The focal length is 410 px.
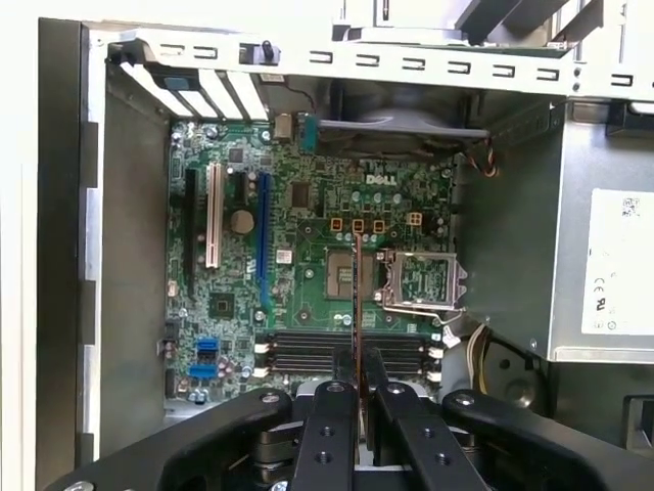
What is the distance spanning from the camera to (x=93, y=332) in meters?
0.20

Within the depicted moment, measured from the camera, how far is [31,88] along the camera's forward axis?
18.5 cm

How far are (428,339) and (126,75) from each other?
0.30 metres

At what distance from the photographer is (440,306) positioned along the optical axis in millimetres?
336

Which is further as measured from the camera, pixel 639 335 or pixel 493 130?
pixel 493 130

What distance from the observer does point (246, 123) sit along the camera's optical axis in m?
0.34

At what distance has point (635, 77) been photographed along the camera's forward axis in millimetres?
197

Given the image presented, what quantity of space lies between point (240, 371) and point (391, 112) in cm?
25.7

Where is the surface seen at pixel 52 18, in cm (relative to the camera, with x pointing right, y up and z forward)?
(-12.6, 10.6, 18.3)

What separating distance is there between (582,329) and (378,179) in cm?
19.4

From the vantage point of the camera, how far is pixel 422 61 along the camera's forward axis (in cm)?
19.1

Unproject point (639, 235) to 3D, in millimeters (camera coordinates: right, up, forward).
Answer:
(170, 8, 218)

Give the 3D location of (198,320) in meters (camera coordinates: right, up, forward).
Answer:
(-0.113, -0.062, 0.353)

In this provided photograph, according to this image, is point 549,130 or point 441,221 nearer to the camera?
point 549,130

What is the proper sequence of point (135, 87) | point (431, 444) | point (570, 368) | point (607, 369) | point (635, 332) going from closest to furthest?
1. point (431, 444)
2. point (635, 332)
3. point (135, 87)
4. point (607, 369)
5. point (570, 368)

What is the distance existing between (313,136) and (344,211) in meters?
0.07

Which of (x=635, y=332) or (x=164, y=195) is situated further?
(x=164, y=195)

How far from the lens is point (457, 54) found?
192 millimetres

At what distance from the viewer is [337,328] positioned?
35.9cm

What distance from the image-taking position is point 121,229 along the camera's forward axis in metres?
0.27

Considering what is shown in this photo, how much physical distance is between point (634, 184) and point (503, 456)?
7.54 inches

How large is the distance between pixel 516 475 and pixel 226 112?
0.31 meters

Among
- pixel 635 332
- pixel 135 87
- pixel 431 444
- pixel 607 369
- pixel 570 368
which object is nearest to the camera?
pixel 431 444
